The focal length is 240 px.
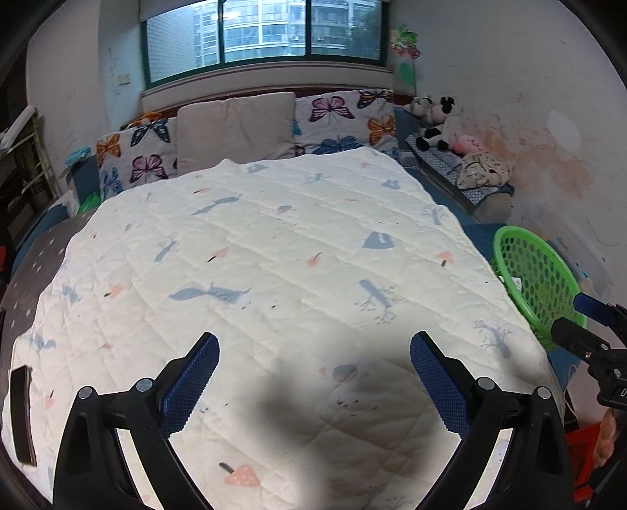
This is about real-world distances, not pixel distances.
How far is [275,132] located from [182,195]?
0.731 meters

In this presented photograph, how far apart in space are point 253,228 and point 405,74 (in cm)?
165.2

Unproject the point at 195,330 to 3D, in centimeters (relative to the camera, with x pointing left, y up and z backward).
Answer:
(12.2, -6.7, -22.5)

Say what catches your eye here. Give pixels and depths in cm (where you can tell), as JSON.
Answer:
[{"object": "bed", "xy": [47, 251]}, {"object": "white quilt", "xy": [274, 251], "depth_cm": 30.7}, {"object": "plain grey cushion", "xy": [234, 133], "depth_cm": 93.6}, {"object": "window", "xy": [266, 35]}]

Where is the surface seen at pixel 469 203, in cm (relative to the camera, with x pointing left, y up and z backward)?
(-71.3, 28.7, -89.8)

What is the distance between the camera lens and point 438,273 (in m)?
0.278

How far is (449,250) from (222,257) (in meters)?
0.313

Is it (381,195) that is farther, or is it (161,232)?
(381,195)

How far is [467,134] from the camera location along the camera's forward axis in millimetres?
978

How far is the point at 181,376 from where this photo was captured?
7.3 cm

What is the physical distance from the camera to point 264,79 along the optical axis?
4.515 feet

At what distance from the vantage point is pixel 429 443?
5.69 inches

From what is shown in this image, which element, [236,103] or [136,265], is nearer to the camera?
[136,265]

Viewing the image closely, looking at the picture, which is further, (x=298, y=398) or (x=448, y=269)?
(x=448, y=269)

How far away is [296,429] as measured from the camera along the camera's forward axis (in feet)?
0.532

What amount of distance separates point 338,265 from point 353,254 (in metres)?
0.027

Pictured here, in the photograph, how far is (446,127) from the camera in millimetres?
978

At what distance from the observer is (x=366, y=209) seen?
375 millimetres
